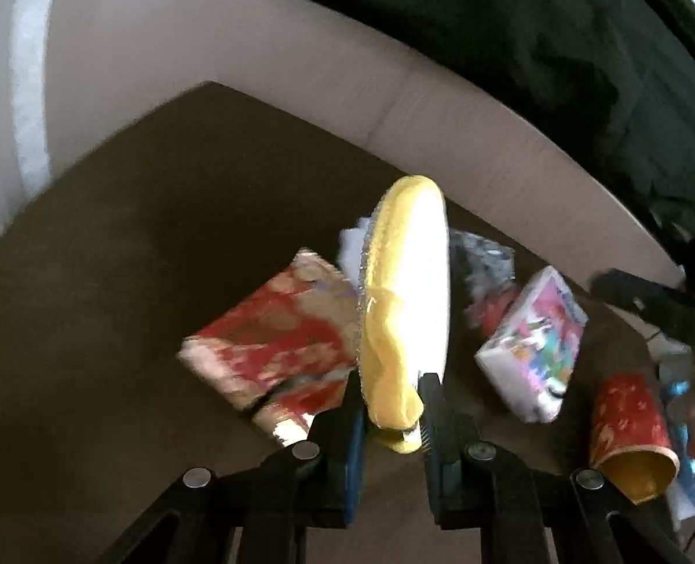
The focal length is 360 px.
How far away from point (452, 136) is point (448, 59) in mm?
70

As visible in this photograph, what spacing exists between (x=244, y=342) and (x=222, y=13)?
28.8cm

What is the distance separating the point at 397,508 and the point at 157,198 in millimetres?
196

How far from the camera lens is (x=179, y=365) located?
0.13 meters

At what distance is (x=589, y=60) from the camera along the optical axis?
172 mm

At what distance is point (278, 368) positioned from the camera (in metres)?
0.14

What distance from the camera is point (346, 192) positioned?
245 mm

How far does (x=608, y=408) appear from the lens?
187 mm

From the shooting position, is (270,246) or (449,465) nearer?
(449,465)

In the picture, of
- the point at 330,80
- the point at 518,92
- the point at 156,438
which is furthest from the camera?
the point at 330,80

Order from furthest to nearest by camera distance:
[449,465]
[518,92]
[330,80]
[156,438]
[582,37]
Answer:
1. [330,80]
2. [518,92]
3. [582,37]
4. [156,438]
5. [449,465]

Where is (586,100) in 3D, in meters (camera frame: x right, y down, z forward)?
(0.174, -0.140, 0.197)

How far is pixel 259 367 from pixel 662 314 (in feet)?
0.72

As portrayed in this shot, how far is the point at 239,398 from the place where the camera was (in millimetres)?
130

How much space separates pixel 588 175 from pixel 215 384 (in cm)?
32.1

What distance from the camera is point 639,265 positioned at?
29.0 centimetres

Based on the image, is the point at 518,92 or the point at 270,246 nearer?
the point at 270,246

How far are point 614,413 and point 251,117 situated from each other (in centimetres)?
34.7

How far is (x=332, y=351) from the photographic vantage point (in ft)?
0.49

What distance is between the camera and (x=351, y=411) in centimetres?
9.6

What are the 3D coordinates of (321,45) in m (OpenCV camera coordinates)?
(-0.027, -0.193, 0.246)

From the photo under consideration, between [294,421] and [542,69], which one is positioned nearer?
[294,421]

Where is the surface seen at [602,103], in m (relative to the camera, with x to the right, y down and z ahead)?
(0.186, -0.137, 0.192)
